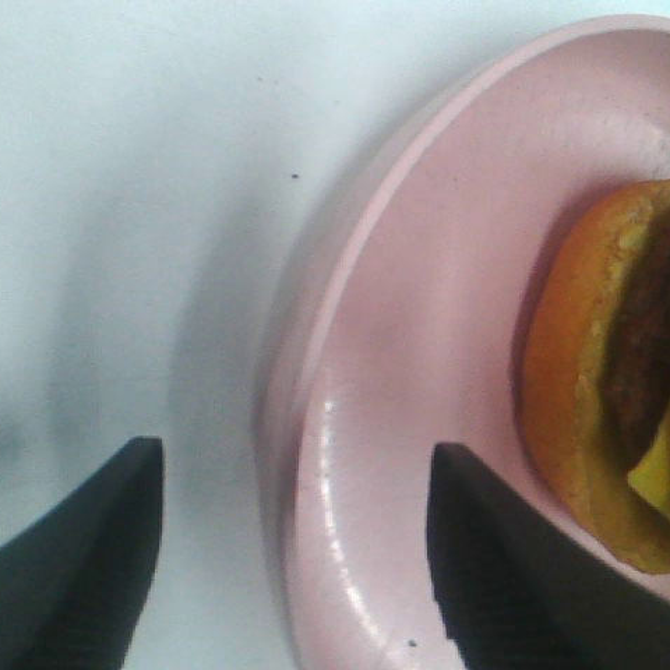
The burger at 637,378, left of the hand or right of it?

Right

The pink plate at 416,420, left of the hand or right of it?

Right

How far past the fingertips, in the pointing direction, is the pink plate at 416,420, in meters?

Approximately 0.041 m

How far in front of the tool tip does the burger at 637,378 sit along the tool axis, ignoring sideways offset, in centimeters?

Approximately 4.2 cm

